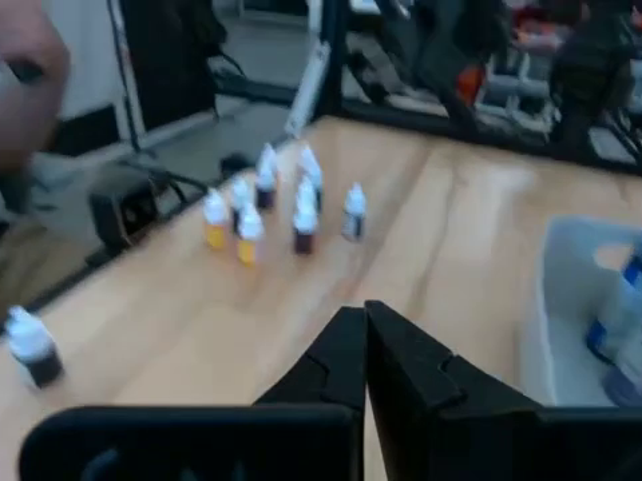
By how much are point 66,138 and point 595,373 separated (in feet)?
8.007

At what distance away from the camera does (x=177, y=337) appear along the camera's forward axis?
0.278m

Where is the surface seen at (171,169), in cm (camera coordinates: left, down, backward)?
(81.9, -39.3, -238.1)

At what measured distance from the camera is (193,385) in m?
0.248

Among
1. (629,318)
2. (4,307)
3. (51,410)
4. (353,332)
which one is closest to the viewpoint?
(353,332)

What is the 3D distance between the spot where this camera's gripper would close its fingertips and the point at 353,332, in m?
0.024

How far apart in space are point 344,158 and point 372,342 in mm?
483

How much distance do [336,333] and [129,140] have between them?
8.966ft

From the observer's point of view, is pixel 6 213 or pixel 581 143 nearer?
pixel 581 143

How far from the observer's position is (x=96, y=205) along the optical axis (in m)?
0.327

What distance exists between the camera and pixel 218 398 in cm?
24.1

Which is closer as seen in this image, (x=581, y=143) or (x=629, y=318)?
(x=629, y=318)

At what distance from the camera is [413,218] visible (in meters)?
0.433

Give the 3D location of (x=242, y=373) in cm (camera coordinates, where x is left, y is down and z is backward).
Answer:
(4.7, 7.9, -25.7)

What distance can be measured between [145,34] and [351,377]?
2765 millimetres

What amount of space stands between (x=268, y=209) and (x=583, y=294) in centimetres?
27.6

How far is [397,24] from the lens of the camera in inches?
12.08

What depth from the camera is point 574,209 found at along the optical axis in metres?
0.479

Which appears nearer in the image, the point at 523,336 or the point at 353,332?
the point at 353,332

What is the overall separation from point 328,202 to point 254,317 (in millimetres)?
186

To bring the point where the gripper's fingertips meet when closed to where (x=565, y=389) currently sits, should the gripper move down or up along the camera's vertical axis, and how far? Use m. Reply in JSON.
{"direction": "down", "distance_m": 0.072}

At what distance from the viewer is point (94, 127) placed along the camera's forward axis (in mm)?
2275

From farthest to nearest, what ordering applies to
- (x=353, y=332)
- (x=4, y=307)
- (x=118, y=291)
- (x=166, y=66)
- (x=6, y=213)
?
(x=166, y=66)
(x=6, y=213)
(x=4, y=307)
(x=118, y=291)
(x=353, y=332)

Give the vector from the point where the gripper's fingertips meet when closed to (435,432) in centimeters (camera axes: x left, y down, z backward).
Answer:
(-0.5, 0.7, 5.1)

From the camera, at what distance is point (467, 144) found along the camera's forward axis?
627 millimetres

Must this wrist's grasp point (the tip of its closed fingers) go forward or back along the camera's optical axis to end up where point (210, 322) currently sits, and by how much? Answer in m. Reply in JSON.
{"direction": "forward", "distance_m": 0.182}

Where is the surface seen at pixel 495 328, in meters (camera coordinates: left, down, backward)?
(-0.124, 0.062, -0.307)
